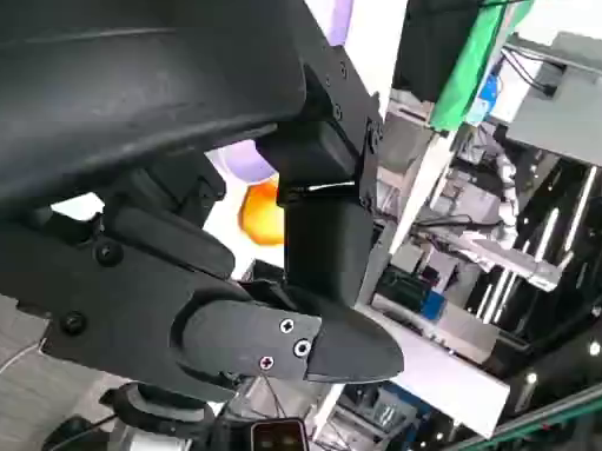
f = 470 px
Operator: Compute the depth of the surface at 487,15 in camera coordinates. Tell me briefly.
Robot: 82.0cm.
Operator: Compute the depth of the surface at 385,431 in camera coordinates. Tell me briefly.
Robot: 481.9cm.
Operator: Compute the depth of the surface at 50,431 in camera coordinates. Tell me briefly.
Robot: 166.3cm.
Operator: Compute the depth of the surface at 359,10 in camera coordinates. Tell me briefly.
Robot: 50.5cm.
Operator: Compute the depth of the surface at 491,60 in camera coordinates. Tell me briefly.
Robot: 95.6cm.
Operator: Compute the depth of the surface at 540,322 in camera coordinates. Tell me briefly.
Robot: 464.6cm.
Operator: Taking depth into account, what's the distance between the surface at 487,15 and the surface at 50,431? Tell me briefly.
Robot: About 187.0cm apart.
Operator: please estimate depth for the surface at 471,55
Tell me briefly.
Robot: About 88.3cm from the camera.
